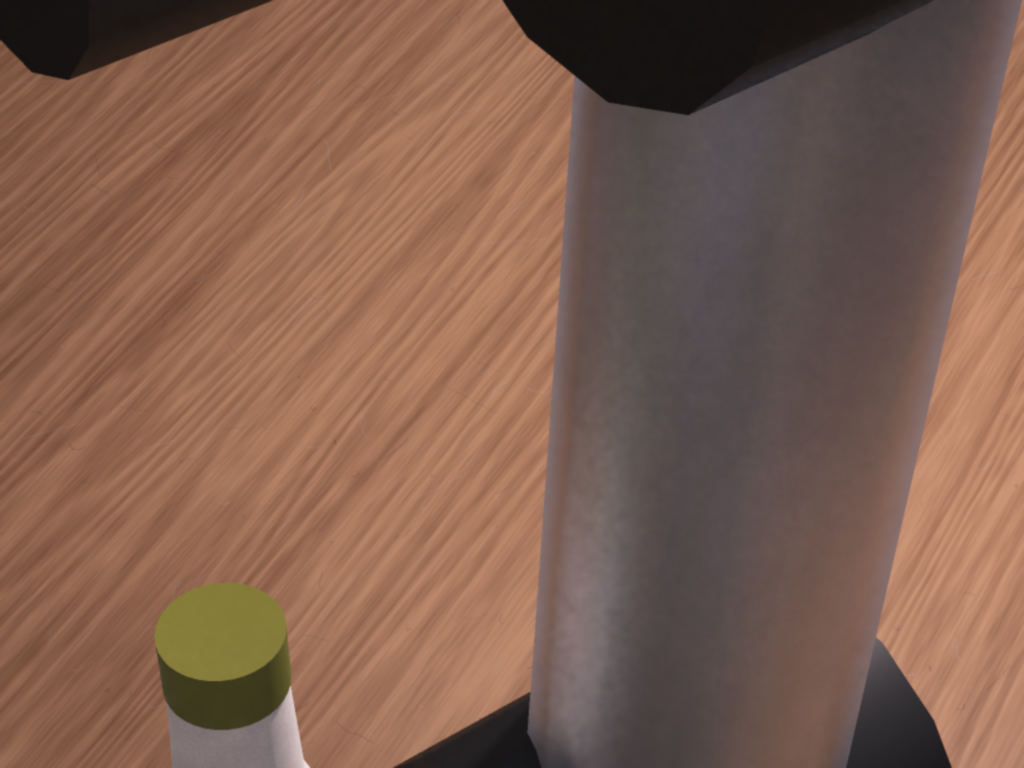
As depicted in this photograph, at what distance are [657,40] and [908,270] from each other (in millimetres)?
90

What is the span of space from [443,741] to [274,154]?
1.565ft

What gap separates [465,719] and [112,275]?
0.910 ft

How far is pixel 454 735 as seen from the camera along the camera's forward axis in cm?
65.9

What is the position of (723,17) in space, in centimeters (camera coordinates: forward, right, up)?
(38.8, 3.3, 5.6)

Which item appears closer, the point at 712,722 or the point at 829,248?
the point at 829,248

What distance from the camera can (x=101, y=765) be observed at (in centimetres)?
84.0

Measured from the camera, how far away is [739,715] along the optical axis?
563 millimetres

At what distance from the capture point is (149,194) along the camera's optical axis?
3.499 ft

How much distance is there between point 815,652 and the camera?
1.818 feet

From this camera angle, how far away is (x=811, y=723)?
575 mm

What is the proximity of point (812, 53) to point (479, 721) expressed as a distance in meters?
0.296

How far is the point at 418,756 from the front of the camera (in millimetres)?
651

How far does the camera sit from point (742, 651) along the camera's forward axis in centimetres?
54.6

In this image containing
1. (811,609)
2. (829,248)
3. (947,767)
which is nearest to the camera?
(829,248)

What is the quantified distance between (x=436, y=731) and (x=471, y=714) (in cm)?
1.4

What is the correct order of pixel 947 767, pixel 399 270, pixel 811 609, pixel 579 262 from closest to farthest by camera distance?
pixel 579 262, pixel 811 609, pixel 947 767, pixel 399 270

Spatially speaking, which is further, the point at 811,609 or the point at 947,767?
the point at 947,767

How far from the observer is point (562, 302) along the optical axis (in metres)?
0.521

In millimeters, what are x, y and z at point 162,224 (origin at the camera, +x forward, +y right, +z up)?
(1051, -146, 67)

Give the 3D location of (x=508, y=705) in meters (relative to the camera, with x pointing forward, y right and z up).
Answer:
(0.667, -0.001, -0.085)

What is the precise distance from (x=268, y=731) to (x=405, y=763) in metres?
0.076

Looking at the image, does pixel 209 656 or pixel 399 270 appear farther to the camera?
pixel 399 270
